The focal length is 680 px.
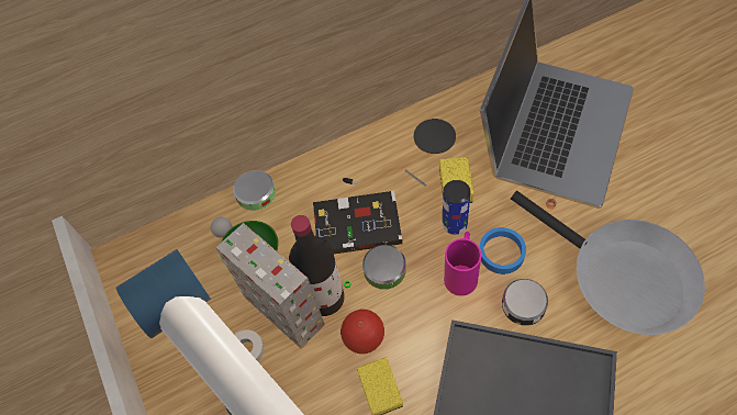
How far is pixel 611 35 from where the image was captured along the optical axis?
5.389ft

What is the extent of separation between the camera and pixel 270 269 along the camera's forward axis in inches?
45.22

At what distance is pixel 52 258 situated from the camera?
2.478 meters

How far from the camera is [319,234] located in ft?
4.597

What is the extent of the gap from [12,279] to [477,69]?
1884 mm

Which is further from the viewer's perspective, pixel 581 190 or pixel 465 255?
pixel 581 190

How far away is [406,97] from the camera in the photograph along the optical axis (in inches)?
107.44

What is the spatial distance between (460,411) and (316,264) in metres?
0.370

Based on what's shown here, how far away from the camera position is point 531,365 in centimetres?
124.7

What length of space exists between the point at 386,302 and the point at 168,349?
1.372 ft

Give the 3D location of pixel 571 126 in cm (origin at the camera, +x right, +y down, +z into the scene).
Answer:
(45.4, -18.0, 149.7)

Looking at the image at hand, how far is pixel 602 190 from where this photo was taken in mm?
1410

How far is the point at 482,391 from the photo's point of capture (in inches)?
48.45

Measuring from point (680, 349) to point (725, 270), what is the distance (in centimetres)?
20.0

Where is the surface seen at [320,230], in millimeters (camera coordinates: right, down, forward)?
(-98, 46, 1406)

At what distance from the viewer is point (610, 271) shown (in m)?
1.325

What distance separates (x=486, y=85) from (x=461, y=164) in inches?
10.28

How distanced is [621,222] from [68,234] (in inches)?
41.98

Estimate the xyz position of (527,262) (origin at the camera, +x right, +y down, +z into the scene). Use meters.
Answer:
(0.319, 0.111, 1.353)
